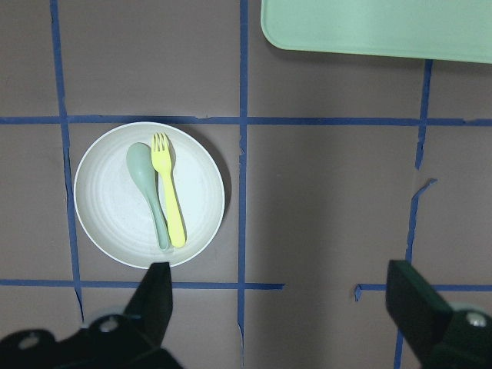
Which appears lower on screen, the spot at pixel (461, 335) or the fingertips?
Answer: The spot at pixel (461, 335)
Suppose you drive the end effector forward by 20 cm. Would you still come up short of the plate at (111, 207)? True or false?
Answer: True
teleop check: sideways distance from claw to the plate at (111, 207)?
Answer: Left by 21.3 cm
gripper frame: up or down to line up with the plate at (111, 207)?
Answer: Down
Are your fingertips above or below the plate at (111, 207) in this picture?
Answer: Below
